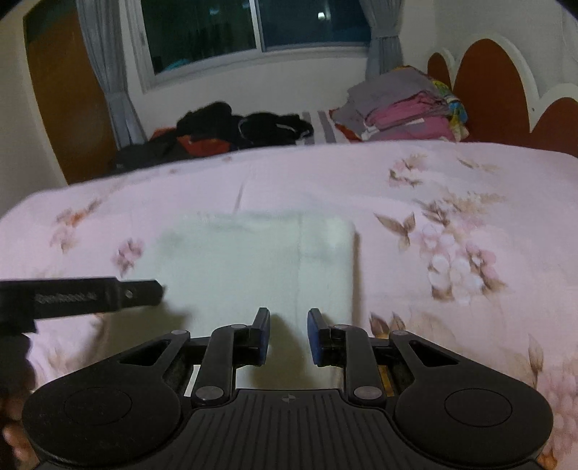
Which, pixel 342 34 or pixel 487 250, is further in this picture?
pixel 342 34

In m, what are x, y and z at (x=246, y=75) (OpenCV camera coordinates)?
(-0.286, -1.167, 1.520)

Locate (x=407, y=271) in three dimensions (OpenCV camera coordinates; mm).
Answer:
(112, 20, 238)

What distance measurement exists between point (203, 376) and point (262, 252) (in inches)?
6.23

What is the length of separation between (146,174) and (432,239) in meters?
0.520

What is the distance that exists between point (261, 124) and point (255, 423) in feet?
4.011

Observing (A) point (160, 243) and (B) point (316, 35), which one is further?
(B) point (316, 35)

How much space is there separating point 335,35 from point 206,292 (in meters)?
1.909

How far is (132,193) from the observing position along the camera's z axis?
413 mm

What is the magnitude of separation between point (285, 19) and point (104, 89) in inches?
53.40

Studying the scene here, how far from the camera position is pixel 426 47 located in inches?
49.69

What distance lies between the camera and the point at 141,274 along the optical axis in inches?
7.56

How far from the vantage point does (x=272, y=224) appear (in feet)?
0.808

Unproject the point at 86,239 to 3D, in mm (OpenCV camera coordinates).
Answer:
(-316, -17, 334)

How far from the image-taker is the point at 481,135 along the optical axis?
3.172ft

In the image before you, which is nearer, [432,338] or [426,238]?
[432,338]

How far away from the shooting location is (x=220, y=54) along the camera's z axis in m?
1.455

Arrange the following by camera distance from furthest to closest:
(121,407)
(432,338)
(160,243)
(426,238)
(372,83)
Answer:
(372,83) > (426,238) > (160,243) > (432,338) > (121,407)

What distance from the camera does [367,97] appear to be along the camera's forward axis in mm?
1241

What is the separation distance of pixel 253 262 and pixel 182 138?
46.96 inches

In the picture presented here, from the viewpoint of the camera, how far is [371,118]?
1129mm

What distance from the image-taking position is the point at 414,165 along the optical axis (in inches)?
14.71

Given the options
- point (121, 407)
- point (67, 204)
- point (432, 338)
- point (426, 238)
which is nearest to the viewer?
point (121, 407)
